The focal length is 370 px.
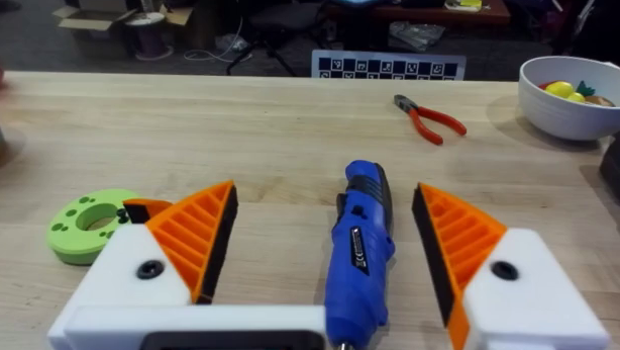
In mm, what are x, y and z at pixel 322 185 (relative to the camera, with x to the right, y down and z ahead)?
(15, 12, 429)

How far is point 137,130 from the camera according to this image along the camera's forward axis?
0.528 metres

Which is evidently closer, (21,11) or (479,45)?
(479,45)

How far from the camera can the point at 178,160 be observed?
473 millimetres

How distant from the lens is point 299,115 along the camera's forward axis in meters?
0.552

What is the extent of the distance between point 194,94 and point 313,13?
212.4cm

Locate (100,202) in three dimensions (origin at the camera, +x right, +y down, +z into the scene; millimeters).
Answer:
(-215, 28, 385)

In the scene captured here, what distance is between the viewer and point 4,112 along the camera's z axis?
573 mm

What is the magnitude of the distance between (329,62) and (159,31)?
2.269 meters

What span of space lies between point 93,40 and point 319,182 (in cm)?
356.1

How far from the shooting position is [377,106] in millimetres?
567

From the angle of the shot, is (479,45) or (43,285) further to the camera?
(479,45)

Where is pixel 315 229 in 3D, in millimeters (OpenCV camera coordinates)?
(6, 55, 378)

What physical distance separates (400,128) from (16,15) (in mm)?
5342

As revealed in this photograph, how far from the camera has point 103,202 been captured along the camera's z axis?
15.14 inches

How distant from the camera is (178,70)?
3001 millimetres

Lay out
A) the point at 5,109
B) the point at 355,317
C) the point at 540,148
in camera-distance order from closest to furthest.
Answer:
the point at 355,317 < the point at 540,148 < the point at 5,109

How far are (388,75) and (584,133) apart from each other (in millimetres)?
1152

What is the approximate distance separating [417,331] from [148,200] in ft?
0.776

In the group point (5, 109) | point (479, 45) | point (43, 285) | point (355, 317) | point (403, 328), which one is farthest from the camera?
point (479, 45)

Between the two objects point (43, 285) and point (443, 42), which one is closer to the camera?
point (43, 285)

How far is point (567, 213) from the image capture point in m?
0.387

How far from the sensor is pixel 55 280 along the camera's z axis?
0.339 m
